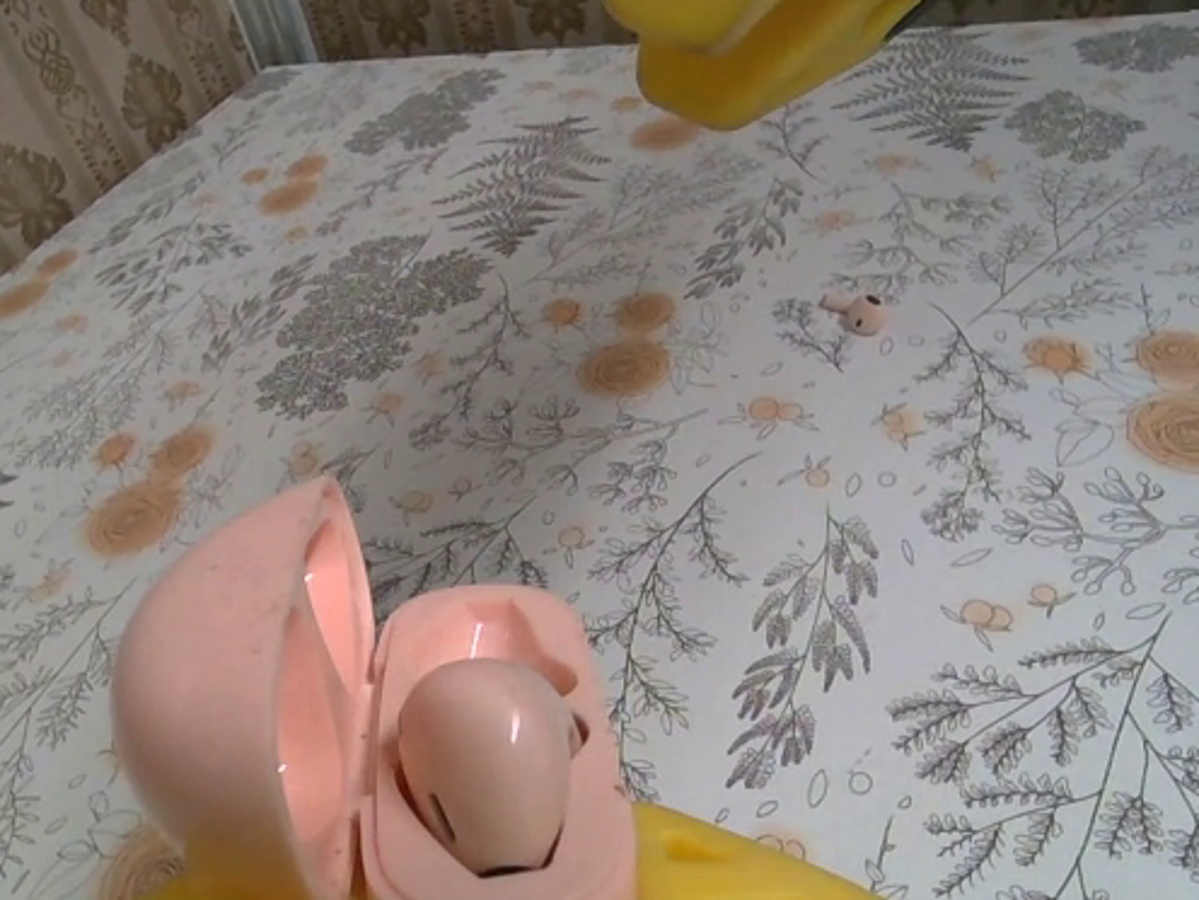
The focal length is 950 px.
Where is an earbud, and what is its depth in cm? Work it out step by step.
Pixel: (489, 736)
Endpoints: (463, 863), (502, 661)
Apparent size = √((502 − 463)² + (863 − 661)²) = 206 px
True size ≈ 1.5 cm
Distance from the camera = focal length × true size / apparent size = 950 × 1.5 / 206 = 6.9 cm
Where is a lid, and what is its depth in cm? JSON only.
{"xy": [247, 647], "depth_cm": 6.9}
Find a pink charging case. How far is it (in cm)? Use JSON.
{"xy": [259, 695], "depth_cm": 6.6}
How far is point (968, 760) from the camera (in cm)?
25.1
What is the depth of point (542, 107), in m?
0.610
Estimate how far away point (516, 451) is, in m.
0.380
